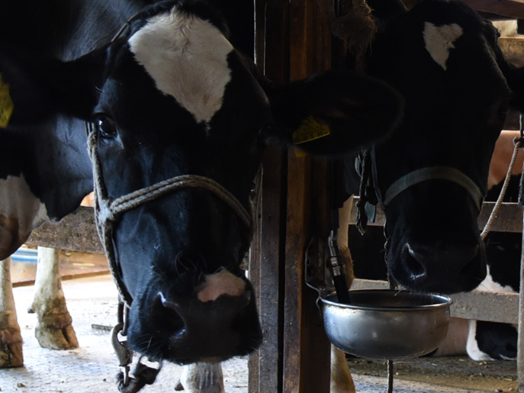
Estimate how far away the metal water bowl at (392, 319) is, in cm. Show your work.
Endpoints: (323, 324), (448, 324)
Real size: about 32.6 cm
Apparent size = 448 - 323 = 125 px
Focal length: about 1010 px
Distance from the camera = focal length * real size / apparent size = 1010 * 32.6 / 125 = 263.4 cm
